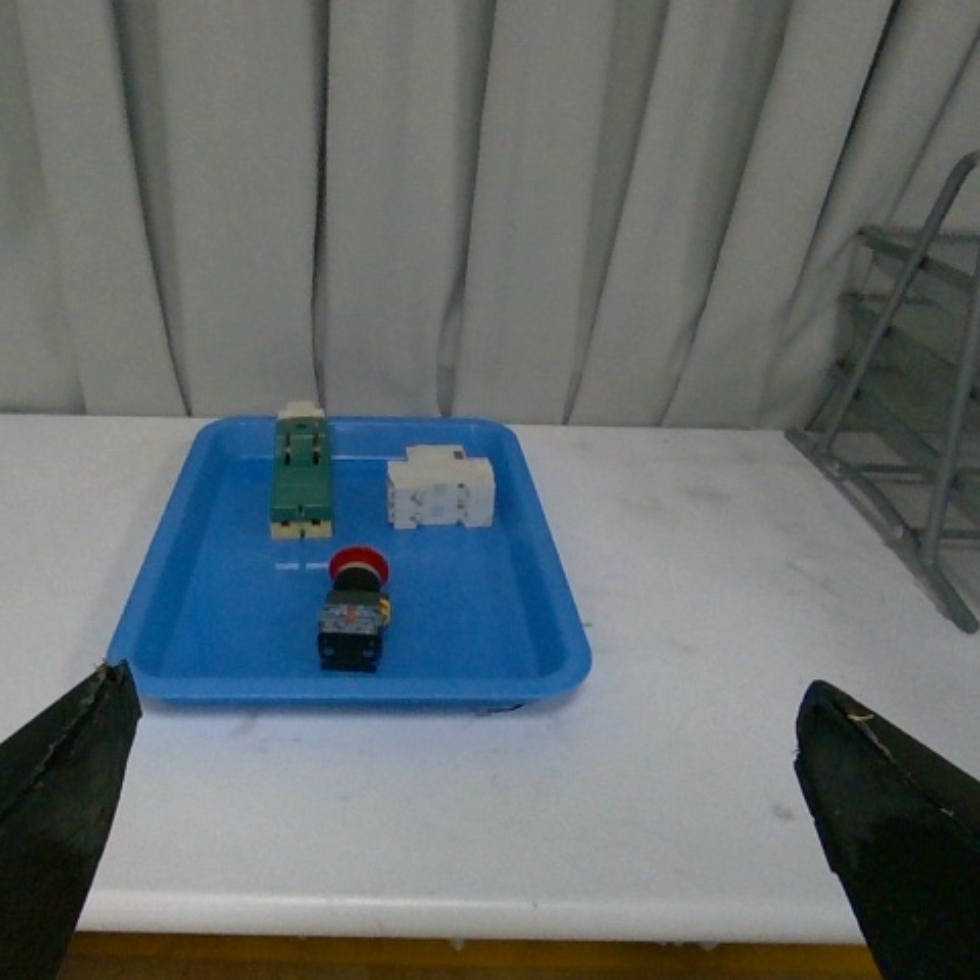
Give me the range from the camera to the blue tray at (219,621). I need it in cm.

About 51.4 cm

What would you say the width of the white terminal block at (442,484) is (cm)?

About 7.8 cm

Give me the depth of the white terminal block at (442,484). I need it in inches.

About 23.6 in

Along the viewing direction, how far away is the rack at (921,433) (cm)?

About 60.5 cm

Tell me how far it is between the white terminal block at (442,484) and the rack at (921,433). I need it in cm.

About 36.3 cm

